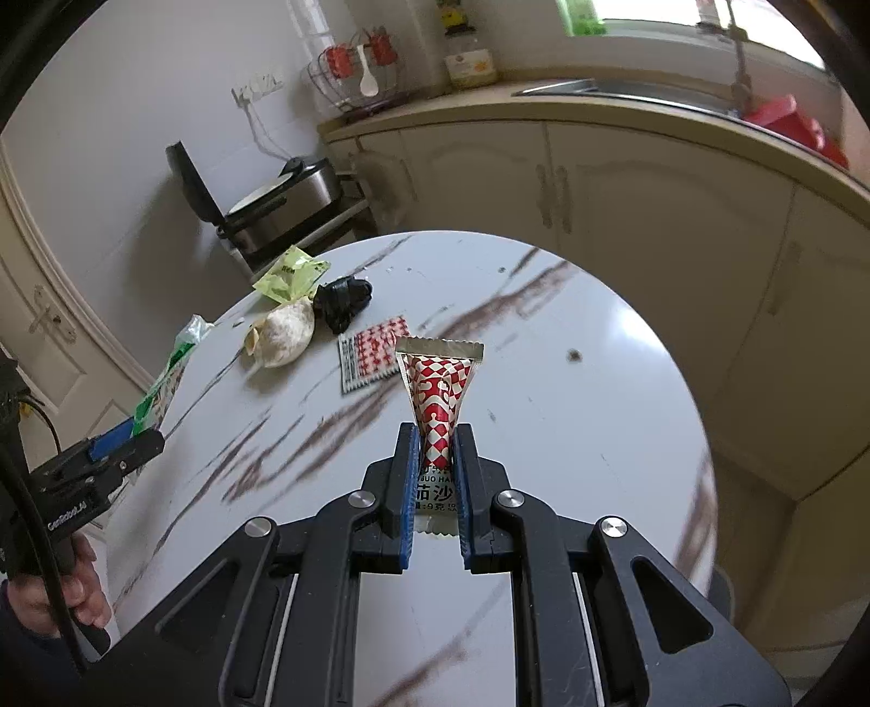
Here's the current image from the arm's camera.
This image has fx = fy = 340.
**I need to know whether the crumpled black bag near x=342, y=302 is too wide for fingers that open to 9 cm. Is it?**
no

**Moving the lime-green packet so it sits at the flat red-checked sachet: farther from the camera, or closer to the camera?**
closer

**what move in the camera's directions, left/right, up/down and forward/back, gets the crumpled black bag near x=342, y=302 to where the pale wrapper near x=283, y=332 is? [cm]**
left by 5 cm, down by 3 cm, back by 1 cm

